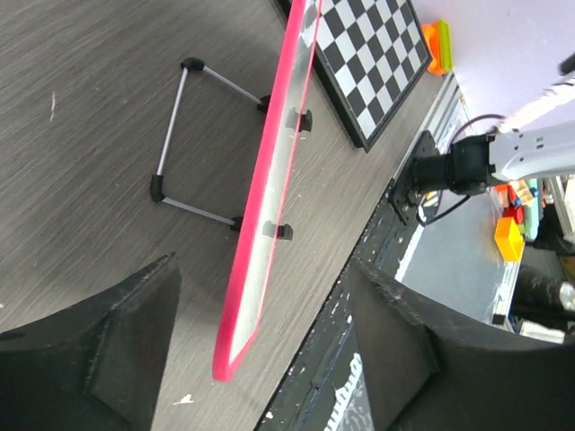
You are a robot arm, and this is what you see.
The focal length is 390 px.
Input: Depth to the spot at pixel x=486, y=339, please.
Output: ~69 millimetres.
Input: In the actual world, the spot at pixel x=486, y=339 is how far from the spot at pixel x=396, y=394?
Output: ~32 millimetres.
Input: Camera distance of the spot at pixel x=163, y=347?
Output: ~122 millimetres.
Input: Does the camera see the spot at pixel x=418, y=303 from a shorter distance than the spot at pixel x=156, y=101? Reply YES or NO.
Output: YES.
